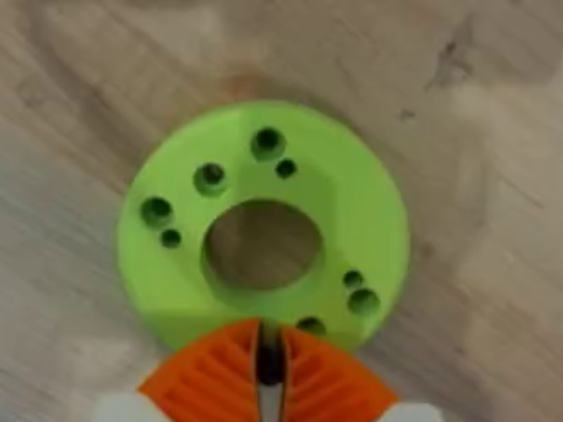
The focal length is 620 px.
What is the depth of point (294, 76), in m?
0.188
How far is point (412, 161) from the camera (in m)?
0.198
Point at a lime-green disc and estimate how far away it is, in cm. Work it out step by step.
Location: (265, 151)
Edges: (118, 224), (406, 224)
Apparent size = 406 - 118 = 288 px
Physical size ≈ 9.5 cm
Depth = focal length * physical size / apparent size = 620 * 9.5 / 288 = 20.5 cm
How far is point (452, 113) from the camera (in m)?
0.192
